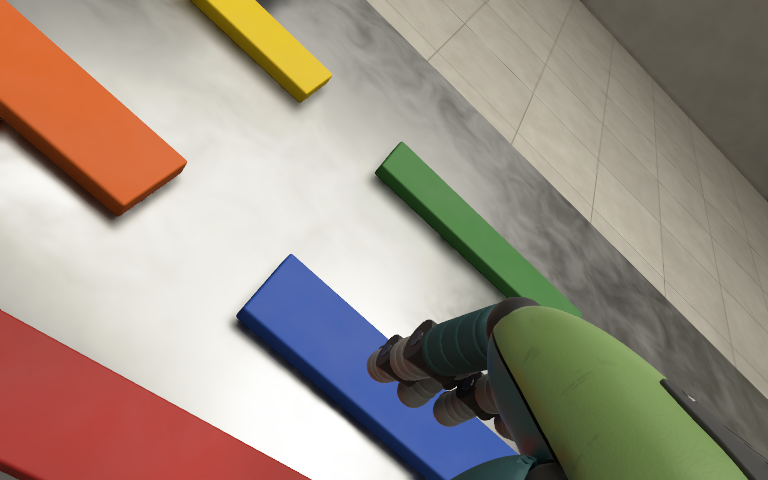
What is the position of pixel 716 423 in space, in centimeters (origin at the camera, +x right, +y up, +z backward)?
(5.8, -3.2, -9.4)

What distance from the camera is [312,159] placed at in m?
0.458

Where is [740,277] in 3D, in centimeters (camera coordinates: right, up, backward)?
(260.8, -27.4, -398.4)

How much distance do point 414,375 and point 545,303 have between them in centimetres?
37.7

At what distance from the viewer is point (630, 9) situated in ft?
18.223

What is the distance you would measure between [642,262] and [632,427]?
3.251 meters

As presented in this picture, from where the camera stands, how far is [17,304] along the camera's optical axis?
268 millimetres

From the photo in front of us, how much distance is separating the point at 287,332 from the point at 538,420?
0.833ft

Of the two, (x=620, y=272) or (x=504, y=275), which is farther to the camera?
(x=620, y=272)

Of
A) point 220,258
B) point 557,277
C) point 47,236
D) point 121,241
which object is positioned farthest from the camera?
point 557,277

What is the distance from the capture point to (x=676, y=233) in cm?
363.3

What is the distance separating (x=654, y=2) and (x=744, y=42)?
95.1 cm

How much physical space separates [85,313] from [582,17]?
5.905m

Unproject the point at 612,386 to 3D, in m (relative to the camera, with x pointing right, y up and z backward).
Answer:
(0.041, -0.026, -0.097)

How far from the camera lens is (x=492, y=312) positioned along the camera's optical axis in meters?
0.146

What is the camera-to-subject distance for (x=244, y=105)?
0.443 m

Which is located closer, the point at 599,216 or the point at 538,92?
the point at 599,216

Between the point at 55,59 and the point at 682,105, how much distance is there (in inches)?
261.33

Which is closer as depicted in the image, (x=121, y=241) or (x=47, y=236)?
(x=47, y=236)

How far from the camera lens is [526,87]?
3366 mm

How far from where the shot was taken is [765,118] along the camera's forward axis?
5654 mm

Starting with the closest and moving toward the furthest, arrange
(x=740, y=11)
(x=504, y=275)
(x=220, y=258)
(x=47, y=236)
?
1. (x=47, y=236)
2. (x=220, y=258)
3. (x=504, y=275)
4. (x=740, y=11)

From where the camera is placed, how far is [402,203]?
50.2 cm
